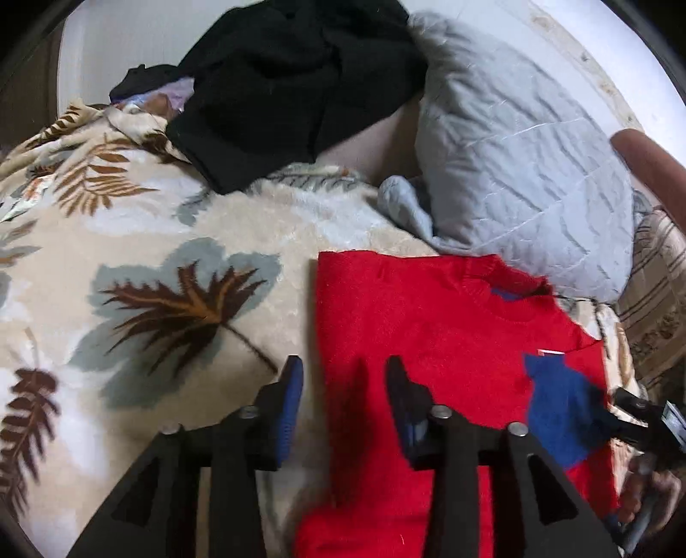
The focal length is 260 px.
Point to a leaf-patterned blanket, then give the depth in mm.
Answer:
[142, 266], 153 mm

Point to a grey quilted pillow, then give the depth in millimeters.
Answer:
[523, 163], 202 millimeters

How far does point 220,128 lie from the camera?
0.227 metres

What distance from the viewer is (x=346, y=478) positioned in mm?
105

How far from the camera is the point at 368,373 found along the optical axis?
136 mm

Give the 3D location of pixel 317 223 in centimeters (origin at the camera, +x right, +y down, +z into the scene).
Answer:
(-2.2, -6.3, 22.7)

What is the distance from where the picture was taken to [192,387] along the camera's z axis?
119 mm

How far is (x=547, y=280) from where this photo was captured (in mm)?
245

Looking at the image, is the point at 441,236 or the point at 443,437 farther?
the point at 441,236

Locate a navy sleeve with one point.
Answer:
(558,404)

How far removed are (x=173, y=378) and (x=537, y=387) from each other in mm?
260

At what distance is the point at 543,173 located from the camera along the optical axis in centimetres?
20.9

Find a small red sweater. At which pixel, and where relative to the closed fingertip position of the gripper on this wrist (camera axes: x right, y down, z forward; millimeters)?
[429,352], offset (57, 2, 30)

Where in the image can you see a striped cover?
(656, 301)

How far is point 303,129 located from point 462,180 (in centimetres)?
18.5

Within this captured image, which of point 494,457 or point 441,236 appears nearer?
point 494,457

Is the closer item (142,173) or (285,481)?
(285,481)

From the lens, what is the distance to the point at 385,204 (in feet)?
0.854

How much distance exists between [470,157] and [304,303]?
19.9cm

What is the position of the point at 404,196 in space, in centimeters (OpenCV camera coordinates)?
(6.3, -9.9, 24.7)

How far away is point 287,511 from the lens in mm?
96

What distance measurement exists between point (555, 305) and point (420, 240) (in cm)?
20.3
